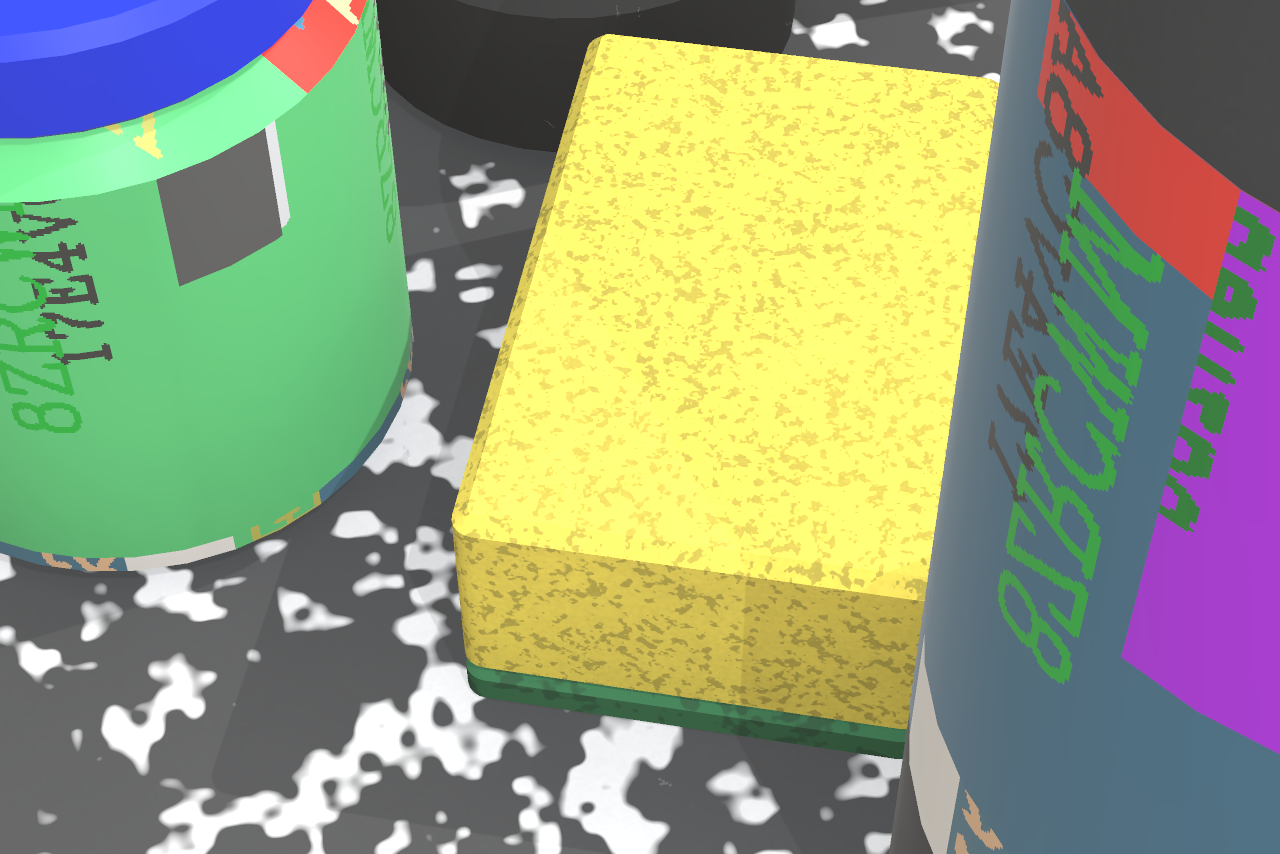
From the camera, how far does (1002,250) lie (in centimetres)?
20.0

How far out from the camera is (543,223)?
32.6 centimetres

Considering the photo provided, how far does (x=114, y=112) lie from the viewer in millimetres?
272

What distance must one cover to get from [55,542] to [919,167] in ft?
0.413

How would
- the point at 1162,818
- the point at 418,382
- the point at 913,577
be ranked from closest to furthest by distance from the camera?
the point at 1162,818 < the point at 913,577 < the point at 418,382

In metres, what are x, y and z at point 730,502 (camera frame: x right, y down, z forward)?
(0.011, 0.009, 0.295)

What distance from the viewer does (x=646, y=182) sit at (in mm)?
330

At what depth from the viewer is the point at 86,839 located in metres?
0.308

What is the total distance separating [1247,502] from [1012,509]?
0.108 ft

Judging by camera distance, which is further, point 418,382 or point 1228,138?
point 418,382

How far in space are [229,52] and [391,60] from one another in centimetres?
11.3

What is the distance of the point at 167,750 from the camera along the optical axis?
0.317 metres

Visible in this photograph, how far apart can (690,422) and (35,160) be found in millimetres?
84

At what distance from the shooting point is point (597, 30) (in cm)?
36.4

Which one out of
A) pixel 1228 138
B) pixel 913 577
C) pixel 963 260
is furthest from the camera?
pixel 963 260

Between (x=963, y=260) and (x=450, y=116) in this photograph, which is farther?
(x=450, y=116)

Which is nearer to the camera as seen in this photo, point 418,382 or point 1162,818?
point 1162,818

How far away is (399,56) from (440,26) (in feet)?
0.051

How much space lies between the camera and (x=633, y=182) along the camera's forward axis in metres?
0.330

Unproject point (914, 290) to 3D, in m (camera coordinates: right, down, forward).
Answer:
(0.036, -0.018, 0.317)

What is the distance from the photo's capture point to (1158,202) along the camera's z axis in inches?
6.69

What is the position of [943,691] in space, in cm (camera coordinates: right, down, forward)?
(3.0, 2.6, 24.3)
